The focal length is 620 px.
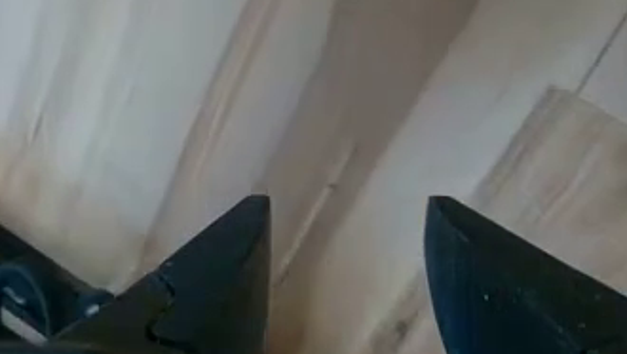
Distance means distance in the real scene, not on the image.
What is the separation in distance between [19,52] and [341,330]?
0.563ft

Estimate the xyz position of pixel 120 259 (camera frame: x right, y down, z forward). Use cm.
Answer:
(-8.4, 3.5, 27.0)

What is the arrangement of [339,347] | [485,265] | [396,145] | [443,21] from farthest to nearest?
[339,347] → [396,145] → [443,21] → [485,265]

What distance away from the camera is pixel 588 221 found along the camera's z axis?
204 mm

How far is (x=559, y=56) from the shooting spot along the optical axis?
187 mm

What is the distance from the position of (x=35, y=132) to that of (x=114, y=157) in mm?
40

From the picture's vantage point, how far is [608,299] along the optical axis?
0.070 metres

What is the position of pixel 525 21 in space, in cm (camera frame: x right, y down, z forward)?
(6.5, -4.7, 18.5)

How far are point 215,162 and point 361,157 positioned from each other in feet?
0.190

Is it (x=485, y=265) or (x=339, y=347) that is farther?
(x=339, y=347)

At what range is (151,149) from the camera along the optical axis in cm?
24.4

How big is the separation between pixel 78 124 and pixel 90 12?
48 mm

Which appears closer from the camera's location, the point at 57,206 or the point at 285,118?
the point at 285,118

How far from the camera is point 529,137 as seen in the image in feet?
0.653

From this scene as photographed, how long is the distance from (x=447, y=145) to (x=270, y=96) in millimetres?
64

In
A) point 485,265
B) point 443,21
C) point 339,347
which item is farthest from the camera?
point 339,347

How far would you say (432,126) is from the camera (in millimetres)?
207

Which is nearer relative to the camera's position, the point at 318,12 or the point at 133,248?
the point at 318,12

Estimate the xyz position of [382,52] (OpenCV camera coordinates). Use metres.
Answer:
(0.023, -0.041, 0.202)

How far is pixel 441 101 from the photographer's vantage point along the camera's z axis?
203mm

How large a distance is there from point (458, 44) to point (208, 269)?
0.142 meters

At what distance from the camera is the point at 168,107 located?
0.234 m

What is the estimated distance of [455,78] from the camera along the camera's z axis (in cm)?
19.8
